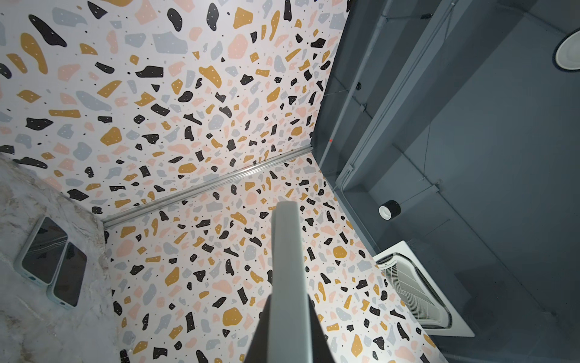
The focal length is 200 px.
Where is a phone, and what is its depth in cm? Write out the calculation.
Pixel: (63, 291)
Opposite edges: (59, 304), (82, 251)
Span in pixels = √((82 − 59)² + (304 − 251)²) = 58 px
Physical span ≈ 14.1 cm
Distance from the camera = focal length × physical span / span in pixels = 200 × 14.1 / 58 = 48.6 cm
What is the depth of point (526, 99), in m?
1.633
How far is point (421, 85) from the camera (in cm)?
201.6
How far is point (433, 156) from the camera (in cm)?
239.7
